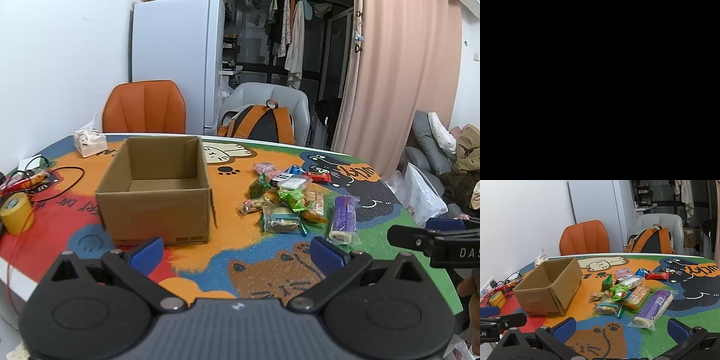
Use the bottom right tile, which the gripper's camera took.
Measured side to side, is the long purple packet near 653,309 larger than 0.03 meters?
yes

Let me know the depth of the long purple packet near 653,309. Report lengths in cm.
31.0 centimeters

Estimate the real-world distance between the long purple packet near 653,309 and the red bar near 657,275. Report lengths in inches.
7.1 inches

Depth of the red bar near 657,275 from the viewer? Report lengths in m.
0.462 meters

